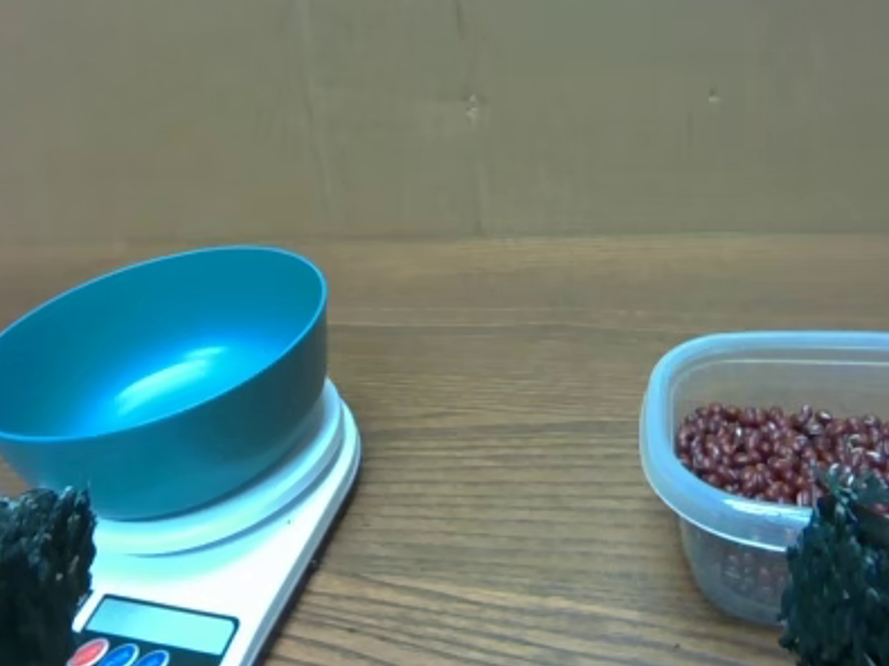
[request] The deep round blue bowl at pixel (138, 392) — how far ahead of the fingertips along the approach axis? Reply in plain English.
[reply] Only counting the approach direction, the deep round blue bowl at pixel (138, 392) is forward of the fingertip plane by 26.2 cm.
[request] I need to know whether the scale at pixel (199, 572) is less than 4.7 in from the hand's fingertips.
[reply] No.
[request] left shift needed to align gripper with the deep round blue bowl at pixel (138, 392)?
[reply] Yes.
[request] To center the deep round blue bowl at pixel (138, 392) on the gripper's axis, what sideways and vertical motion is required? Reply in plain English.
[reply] To line the gripper up with the deep round blue bowl at pixel (138, 392) in its own frame, it should move 17.4 cm to the left and 16.1 cm down.
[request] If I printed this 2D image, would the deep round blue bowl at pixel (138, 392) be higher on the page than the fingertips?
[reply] Yes.
